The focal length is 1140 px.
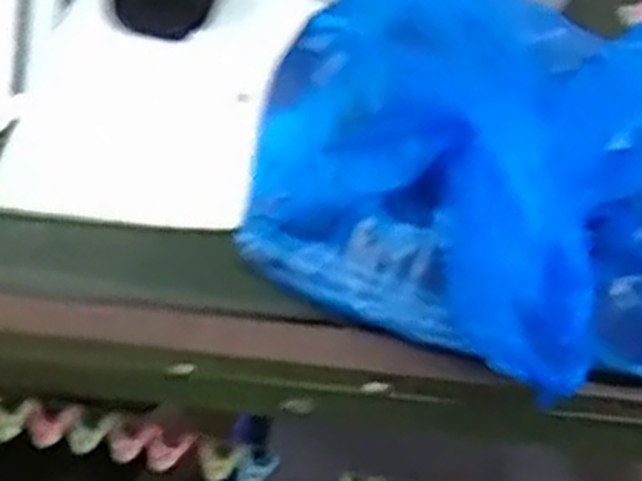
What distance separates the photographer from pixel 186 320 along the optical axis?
2.661 ft

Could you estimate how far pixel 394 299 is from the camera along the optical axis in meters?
0.82

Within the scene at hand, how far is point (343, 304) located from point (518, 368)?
19.3cm

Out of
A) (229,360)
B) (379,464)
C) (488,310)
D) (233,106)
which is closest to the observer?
(488,310)

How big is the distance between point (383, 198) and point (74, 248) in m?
0.25

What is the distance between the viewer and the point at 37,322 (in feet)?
2.71

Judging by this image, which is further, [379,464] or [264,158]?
[379,464]

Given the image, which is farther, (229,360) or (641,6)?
(641,6)

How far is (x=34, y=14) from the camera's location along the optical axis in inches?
42.96

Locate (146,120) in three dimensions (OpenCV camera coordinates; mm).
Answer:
(-150, -104, 1010)

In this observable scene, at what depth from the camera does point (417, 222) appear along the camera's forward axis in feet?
2.65

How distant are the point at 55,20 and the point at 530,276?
0.60 m

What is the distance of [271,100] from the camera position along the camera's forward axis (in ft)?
3.17

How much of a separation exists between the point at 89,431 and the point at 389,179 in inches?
12.24

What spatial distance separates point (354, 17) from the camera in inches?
37.74

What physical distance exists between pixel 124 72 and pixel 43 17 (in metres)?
0.12

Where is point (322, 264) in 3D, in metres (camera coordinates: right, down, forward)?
(0.001, 0.018, 0.842)

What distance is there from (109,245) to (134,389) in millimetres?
124

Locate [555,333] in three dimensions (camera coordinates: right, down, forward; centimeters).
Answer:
(14.4, 5.7, 69.2)

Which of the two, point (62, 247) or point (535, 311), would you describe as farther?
point (62, 247)

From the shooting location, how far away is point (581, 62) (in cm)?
87.2

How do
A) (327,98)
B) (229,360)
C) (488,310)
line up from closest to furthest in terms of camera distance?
(488,310) < (229,360) < (327,98)

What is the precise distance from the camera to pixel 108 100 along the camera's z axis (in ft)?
3.34
